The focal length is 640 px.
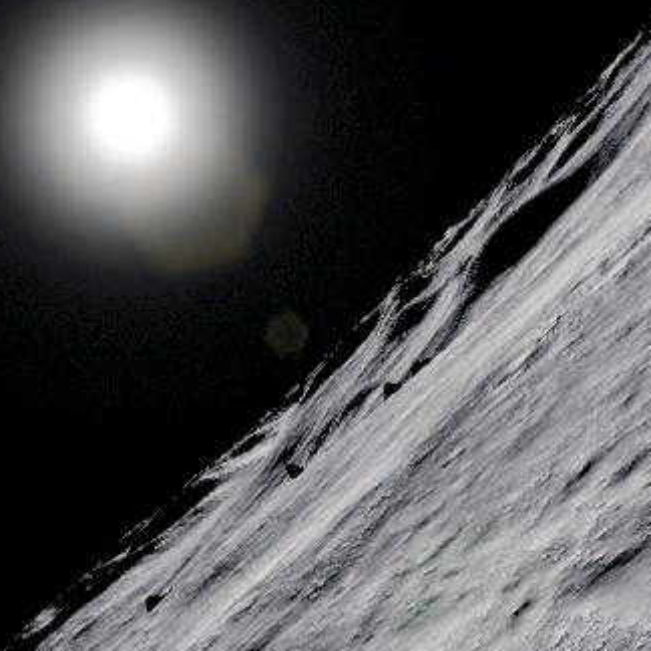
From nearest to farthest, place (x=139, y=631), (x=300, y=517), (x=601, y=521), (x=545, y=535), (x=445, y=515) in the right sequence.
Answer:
(x=601, y=521), (x=545, y=535), (x=445, y=515), (x=300, y=517), (x=139, y=631)

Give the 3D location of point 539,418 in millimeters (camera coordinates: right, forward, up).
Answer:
(4277, 12658, -1944)

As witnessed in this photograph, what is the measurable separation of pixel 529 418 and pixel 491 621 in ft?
20.7

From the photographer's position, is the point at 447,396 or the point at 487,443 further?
the point at 447,396

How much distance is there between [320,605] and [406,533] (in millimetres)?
2945

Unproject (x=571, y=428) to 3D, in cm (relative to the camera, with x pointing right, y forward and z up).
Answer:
(420, 1079, -183)

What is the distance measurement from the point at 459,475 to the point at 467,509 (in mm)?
2384

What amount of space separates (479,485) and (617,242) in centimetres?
1199

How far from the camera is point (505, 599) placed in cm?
773

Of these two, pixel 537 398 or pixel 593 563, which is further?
pixel 537 398

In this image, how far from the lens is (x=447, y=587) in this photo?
9.55 m

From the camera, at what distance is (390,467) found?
72.9 ft

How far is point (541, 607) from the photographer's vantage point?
6887 millimetres

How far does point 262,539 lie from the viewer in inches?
1418

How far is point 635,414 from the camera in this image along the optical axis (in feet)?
29.8

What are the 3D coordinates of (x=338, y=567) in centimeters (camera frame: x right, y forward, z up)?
(36, 1638, -649)

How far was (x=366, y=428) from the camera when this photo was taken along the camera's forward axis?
38.0m

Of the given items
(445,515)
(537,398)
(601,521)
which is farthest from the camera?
(537,398)

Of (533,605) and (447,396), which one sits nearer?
(533,605)

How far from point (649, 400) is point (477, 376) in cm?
1349

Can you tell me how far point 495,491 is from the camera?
1139 centimetres

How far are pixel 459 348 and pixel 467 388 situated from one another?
12266 millimetres

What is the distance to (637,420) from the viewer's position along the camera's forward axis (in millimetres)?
8867
